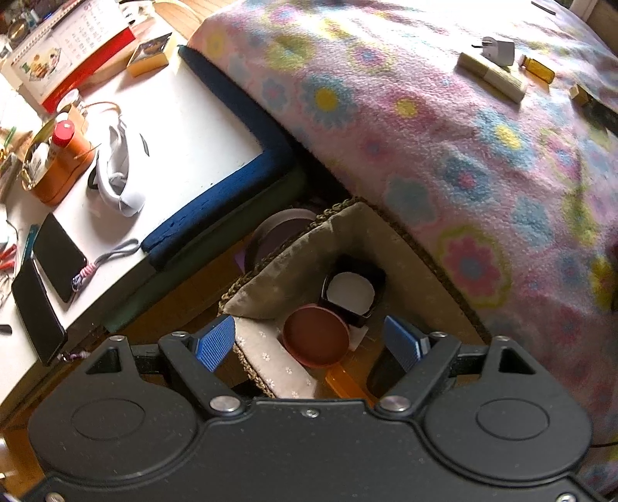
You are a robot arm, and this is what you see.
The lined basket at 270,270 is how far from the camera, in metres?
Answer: 0.266
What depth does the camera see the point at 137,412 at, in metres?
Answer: 0.050
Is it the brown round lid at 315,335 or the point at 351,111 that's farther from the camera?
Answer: brown round lid at 315,335
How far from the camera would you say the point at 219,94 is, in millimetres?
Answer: 364
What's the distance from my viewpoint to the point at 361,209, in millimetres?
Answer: 276
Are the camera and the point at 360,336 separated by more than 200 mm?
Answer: yes
